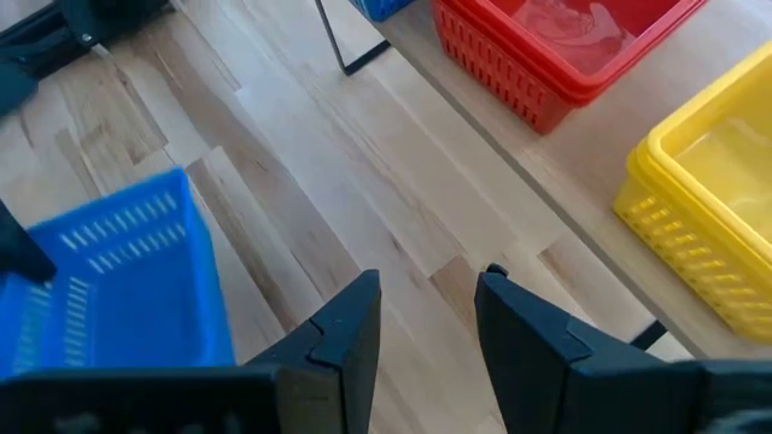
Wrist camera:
The in-plane displacement between the gripper axis and the yellow basket at (692, 203) amounts to 3.9 inches right and 0.4 inches up.
The black shelf leg at (350, 68) lies ahead of the gripper tips, along the gripper axis, by 14.3 inches.
Measured from the fingertips in the gripper frame, the red basket at (548, 50) lies 2.1 inches right, 2.5 inches up and 3.3 inches forward.
